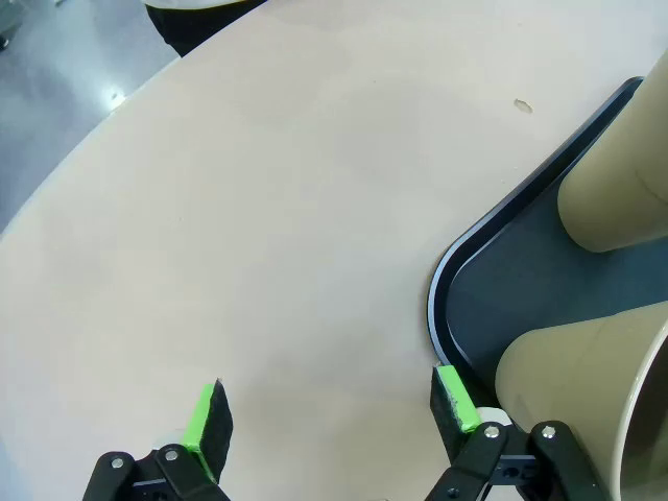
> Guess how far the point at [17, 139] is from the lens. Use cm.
That's 125.3 centimetres.
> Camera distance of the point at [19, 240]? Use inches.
10.3 inches or so.
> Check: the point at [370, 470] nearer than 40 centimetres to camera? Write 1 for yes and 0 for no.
1
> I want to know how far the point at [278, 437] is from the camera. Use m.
Roughly 0.219 metres.
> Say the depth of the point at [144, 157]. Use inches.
That's 10.5 inches.
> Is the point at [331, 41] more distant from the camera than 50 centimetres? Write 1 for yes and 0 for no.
0
